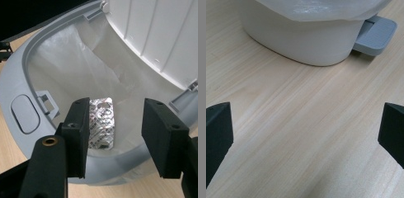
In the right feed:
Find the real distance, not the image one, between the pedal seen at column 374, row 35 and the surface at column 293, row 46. About 10.1 centimeters.
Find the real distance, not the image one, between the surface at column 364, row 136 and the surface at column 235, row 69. About 16.7 centimeters.
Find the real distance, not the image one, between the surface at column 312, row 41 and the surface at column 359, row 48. About 6.3 centimeters.
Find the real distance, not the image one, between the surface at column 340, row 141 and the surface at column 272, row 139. About 6.6 centimeters.
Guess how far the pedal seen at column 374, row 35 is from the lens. About 22.5 centimeters.
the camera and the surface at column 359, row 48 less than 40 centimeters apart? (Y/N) Y.
